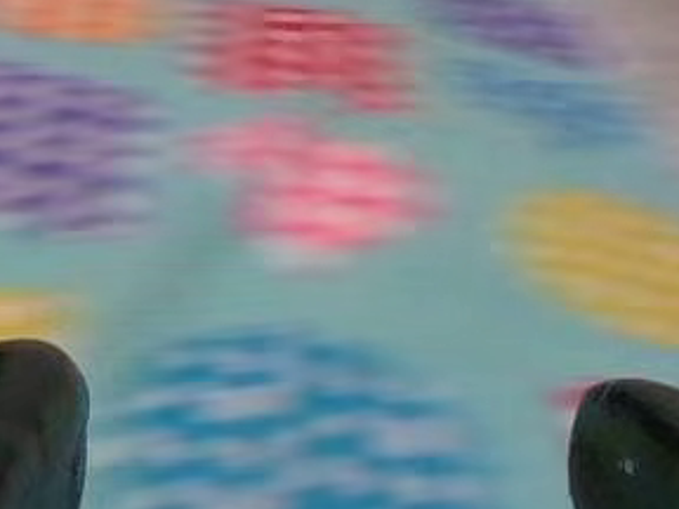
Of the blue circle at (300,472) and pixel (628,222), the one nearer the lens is the blue circle at (300,472).
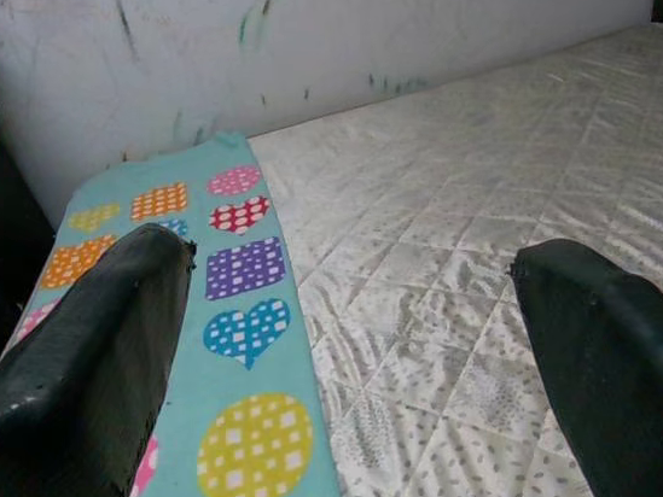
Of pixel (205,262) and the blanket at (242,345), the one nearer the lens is the blanket at (242,345).
